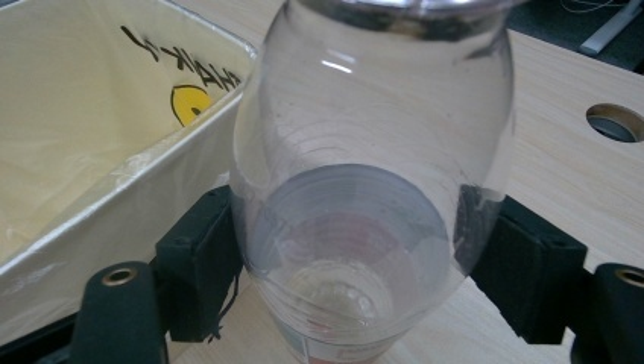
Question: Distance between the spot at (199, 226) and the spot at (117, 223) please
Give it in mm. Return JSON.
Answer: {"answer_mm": 46}

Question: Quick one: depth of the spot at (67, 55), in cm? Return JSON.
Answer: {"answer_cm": 20.0}

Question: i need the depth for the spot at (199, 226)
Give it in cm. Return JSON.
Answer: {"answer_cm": 7.3}

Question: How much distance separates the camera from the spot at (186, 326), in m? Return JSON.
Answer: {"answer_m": 0.070}

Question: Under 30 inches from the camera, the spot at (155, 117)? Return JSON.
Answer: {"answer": true}

